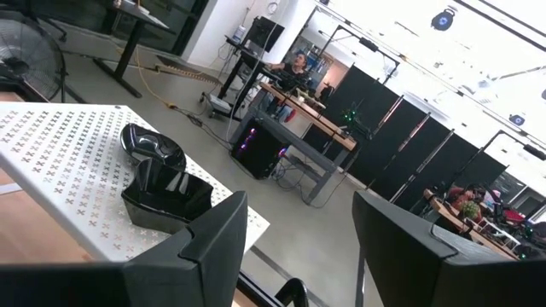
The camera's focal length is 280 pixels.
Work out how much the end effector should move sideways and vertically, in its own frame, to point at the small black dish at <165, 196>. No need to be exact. left 14 cm and down 11 cm
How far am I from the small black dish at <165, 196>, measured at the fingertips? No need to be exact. roughly 27 cm
